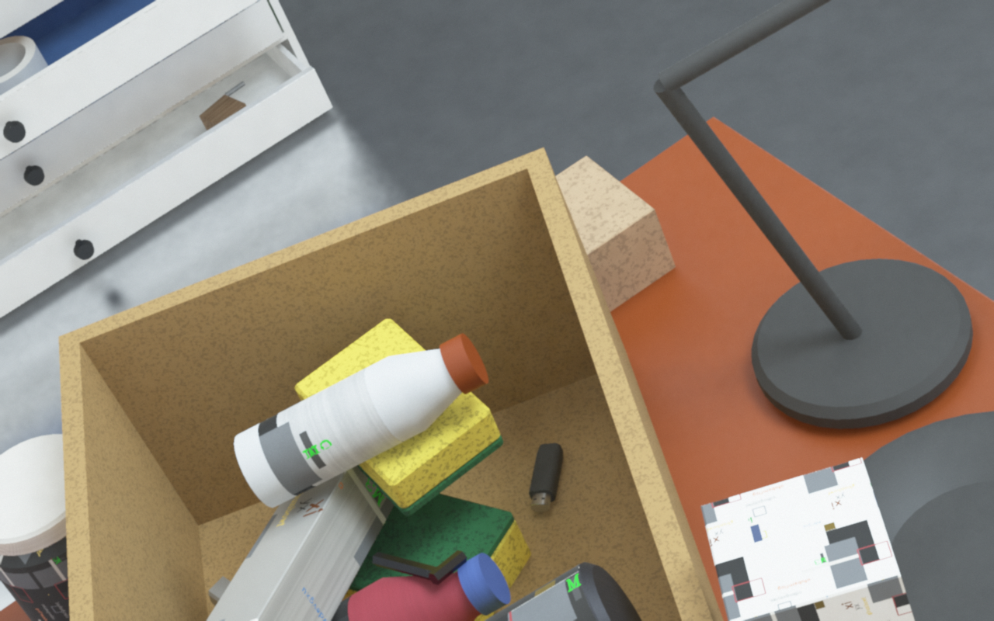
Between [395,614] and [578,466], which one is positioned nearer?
[395,614]

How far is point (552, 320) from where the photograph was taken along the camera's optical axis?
124.8 cm

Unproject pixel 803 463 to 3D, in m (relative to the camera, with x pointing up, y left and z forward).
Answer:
(-0.087, -0.173, 1.181)

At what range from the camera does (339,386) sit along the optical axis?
111.3cm

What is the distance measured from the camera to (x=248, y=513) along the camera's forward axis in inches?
50.94

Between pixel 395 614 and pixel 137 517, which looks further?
pixel 137 517

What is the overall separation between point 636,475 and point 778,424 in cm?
24.8

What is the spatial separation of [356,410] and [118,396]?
0.191 metres

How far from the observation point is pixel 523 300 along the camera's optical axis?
1.234 meters

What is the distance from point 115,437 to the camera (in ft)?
3.908

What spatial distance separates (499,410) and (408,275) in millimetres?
127

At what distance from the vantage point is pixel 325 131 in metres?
2.865

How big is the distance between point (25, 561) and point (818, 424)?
0.459 metres

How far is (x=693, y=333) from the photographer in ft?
4.214

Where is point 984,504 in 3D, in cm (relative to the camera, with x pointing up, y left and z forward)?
(-10.4, -26.0, 111.5)

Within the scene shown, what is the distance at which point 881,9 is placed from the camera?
2.661 meters
